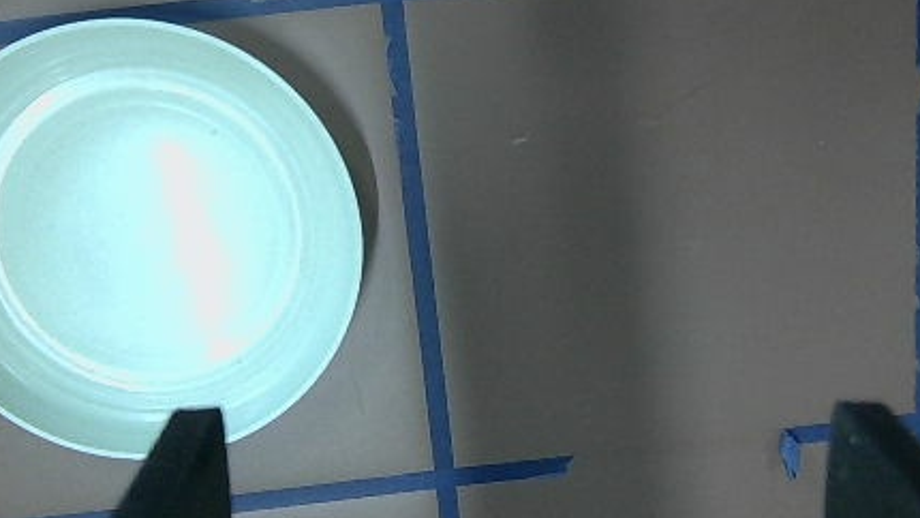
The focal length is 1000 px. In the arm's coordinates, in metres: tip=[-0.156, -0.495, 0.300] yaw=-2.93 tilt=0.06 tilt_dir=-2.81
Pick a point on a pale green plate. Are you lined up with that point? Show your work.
Pale green plate: at (133, 240)
Going straight down, the gripper lands at: (455, 143)
Offset right in the image ≈ -0.148 m
Offset up in the image ≈ -0.040 m
Image right, in the arm's axes = (cos(yaw), sin(yaw)) = (cos(-2.93), sin(-2.93)) = (-0.978, -0.210)
Image up, in the arm's axes = (-sin(yaw), cos(yaw)) = (0.210, -0.978)
Move = offset right × image right + offset up × image up = -0.148 × (-0.978, -0.210) + (-0.040) × (0.210, -0.978) = (0.136, 0.070) m
Goal = tip + move = (-0.156, -0.495) + (0.136, 0.070) = (-0.020, -0.425) m
Length of the move = √(0.136² + 0.070²) = 0.153 m
Lined up (within 0.02 m)? 0.153 ≥ 0.02, so no
